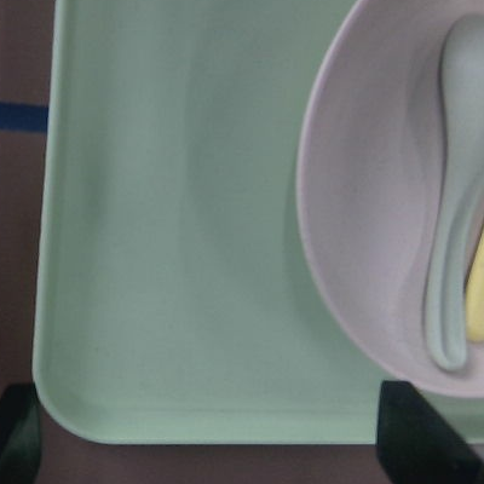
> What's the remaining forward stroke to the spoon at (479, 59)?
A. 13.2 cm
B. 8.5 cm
B
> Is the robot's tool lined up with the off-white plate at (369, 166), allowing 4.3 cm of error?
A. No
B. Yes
A
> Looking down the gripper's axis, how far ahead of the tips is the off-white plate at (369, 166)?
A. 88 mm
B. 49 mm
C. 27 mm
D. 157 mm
A
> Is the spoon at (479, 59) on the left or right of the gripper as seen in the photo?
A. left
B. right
B
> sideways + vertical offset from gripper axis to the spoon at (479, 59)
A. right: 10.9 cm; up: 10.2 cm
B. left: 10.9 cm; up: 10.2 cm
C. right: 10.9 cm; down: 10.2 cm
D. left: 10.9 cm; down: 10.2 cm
A
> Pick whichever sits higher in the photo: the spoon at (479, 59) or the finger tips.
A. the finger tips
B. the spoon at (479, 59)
B
